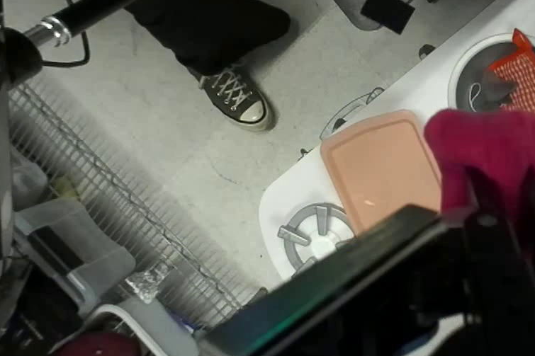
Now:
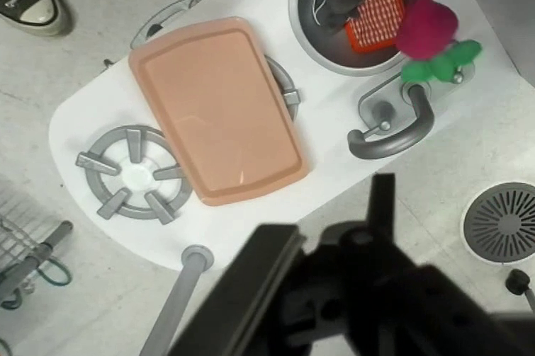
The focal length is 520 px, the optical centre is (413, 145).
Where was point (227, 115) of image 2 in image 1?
[396, 194]
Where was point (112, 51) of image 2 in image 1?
[304, 141]
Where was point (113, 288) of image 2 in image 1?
hidden
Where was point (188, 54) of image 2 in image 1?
[365, 142]
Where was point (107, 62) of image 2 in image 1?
[303, 151]
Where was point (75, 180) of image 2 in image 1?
[276, 248]
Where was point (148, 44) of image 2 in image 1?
[334, 135]
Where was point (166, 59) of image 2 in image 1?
[348, 147]
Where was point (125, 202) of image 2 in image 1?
hidden
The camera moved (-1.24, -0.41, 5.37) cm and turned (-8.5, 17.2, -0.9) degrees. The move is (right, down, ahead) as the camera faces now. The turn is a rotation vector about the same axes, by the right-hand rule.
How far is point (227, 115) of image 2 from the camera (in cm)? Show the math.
Match in image 1: (396, 194)
Lens distortion: small
With the camera's turn undone = (396, 194) rotated by (8.5, -17.2, 0.9) degrees = (233, 115)
Parallax in x = 233 - 227 = 6 px, too small to triangulate
Depth ≈ 63.8 cm
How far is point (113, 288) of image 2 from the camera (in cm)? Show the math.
Match in image 1: hidden, so can't triangulate
Depth ≈ 125.9 cm
